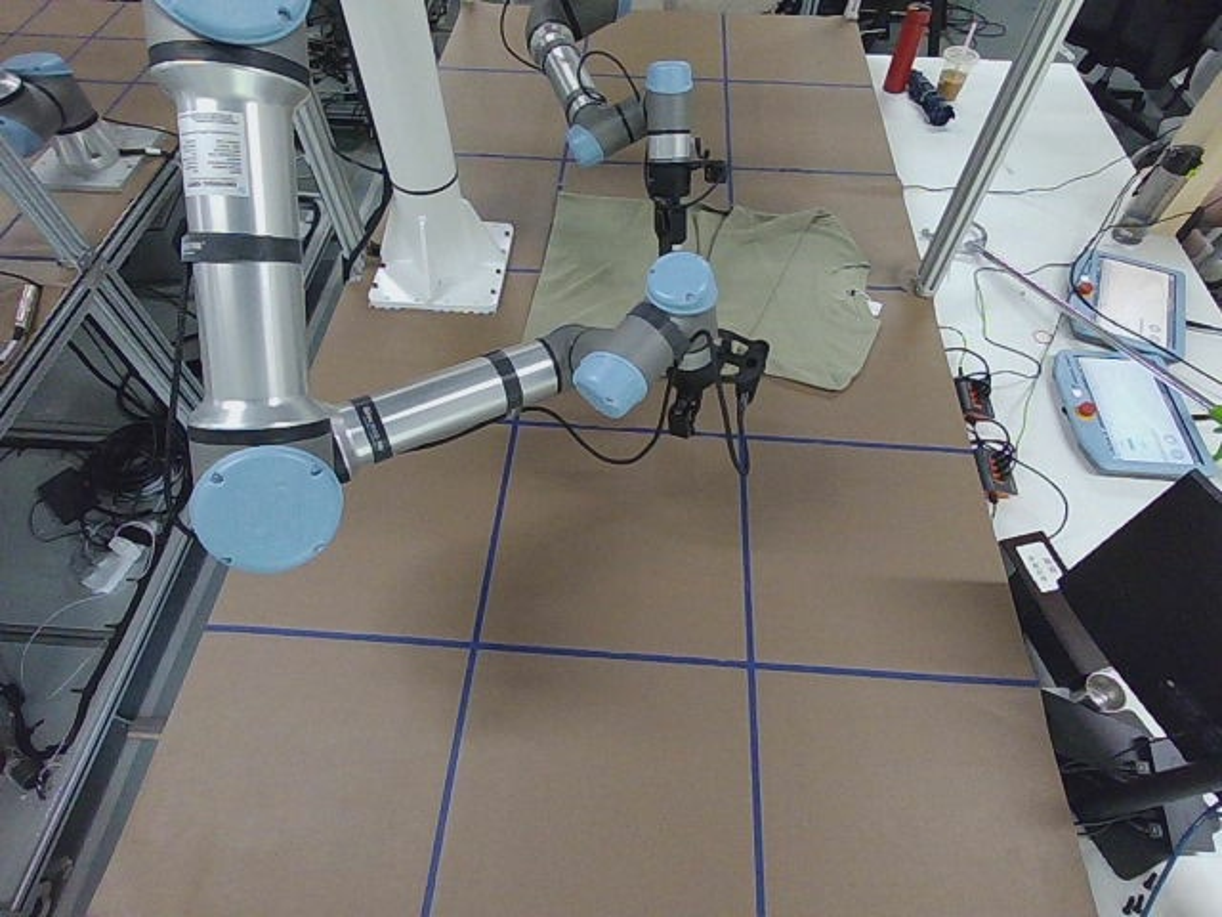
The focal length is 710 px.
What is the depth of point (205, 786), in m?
0.914
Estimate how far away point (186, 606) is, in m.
1.931
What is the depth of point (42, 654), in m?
1.735
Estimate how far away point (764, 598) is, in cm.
106.0
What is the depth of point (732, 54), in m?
2.019
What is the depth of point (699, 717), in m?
0.962
